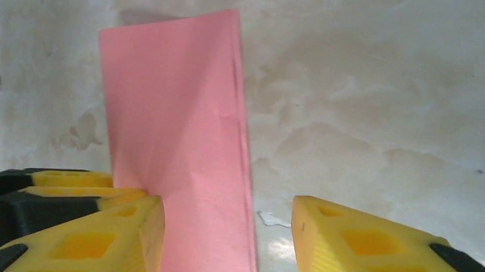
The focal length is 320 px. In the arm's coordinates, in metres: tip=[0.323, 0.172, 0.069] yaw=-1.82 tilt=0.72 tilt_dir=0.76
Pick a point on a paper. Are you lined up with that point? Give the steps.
Paper: pixel (173, 73)
Spot straight below the gripper: (308, 161)
Gap right in the image ≈ -0.077 m
Gap up in the image ≈ 0.038 m
Image right, in the arm's axes = (cos(yaw), sin(yaw)) = (cos(-1.82), sin(-1.82)) = (-0.247, -0.969)
Image up, in the arm's axes = (-sin(yaw), cos(yaw)) = (0.969, -0.247)
Move = gap right × image right + gap up × image up = -0.077 × (-0.247, -0.969) + 0.038 × (0.969, -0.247) = (0.056, 0.065) m
New position = tip + move = (0.323, 0.172) + (0.056, 0.065) = (0.379, 0.237) m
Distance to move = √(0.056² + 0.065²) = 0.086 m
Lined up (within 0.02 m)? 0.086 ≥ 0.02, so no
